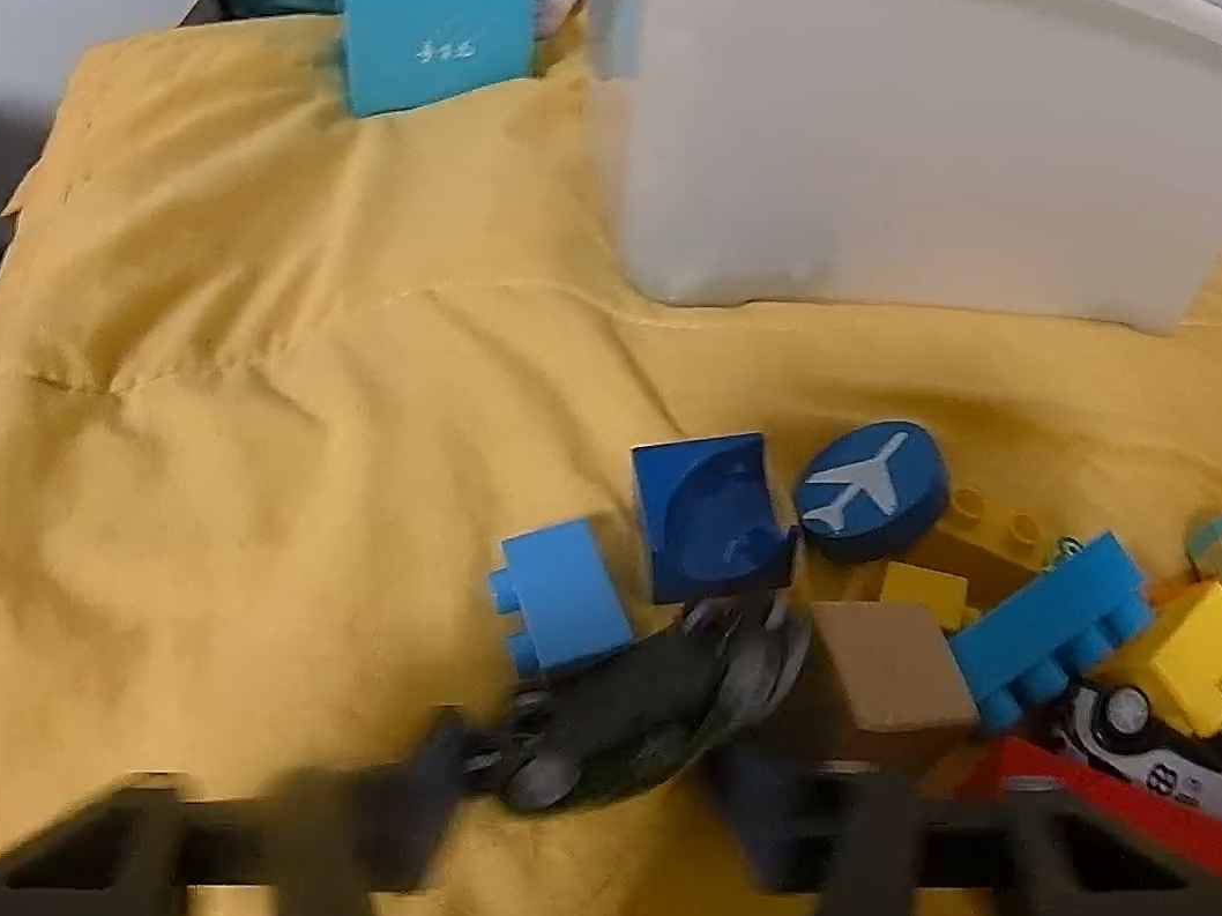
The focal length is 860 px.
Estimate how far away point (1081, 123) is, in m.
0.208
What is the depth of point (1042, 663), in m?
0.157
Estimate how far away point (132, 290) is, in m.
0.217
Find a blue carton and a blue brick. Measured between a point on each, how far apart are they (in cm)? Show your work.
Blue carton: pixel (434, 1), depth ~ 30.1 cm
Blue brick: pixel (550, 580), depth ~ 17.4 cm
Gap in the image plane ~ 23.4 cm
Depth gap = 30.1 - 17.4 = 12.7 cm
Straight-line distance = sqrt(gap in the image plane**2 + depth gap**2) = sqrt(23.4**2 + 12.7**2) = 26.6 cm
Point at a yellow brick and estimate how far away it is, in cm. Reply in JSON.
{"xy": [903, 575], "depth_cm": 18.4}
